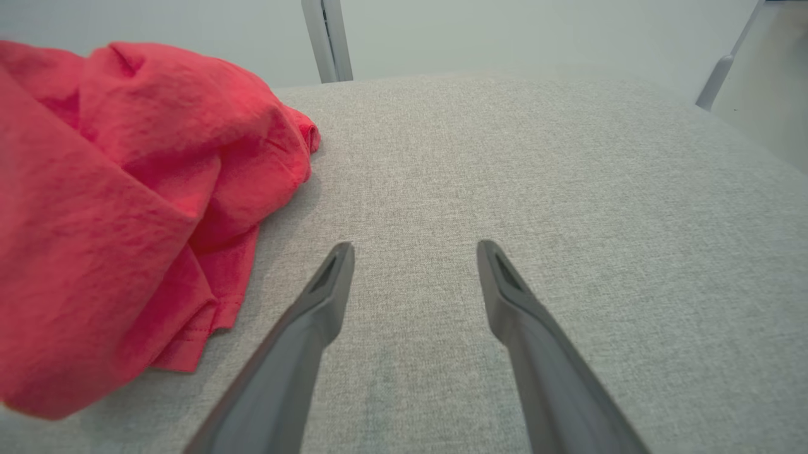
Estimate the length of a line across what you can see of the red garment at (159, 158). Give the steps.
True size ≈ 13.8 cm
Edges: (159, 45), (159, 367)
Size in the image = 367 - 45 = 322 px
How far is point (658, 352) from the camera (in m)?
0.134
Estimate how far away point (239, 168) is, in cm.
16.0
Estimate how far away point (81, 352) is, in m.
0.095
